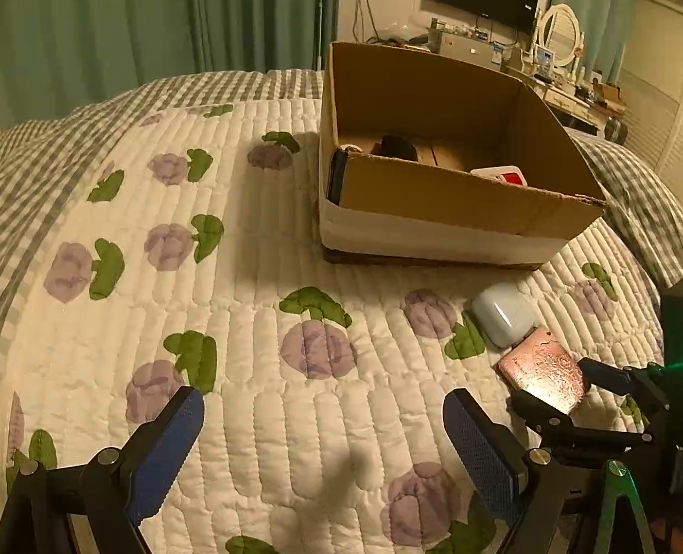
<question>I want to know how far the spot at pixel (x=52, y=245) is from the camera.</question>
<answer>The camera is 148 mm from the spot at pixel (x=52, y=245).</answer>
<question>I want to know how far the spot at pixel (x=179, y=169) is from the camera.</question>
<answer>The camera is 261 mm from the spot at pixel (x=179, y=169).</answer>
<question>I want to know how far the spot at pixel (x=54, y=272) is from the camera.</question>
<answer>The camera is 140 mm from the spot at pixel (x=54, y=272).</answer>
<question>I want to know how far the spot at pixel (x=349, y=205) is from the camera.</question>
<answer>The camera is 187 mm from the spot at pixel (x=349, y=205).</answer>
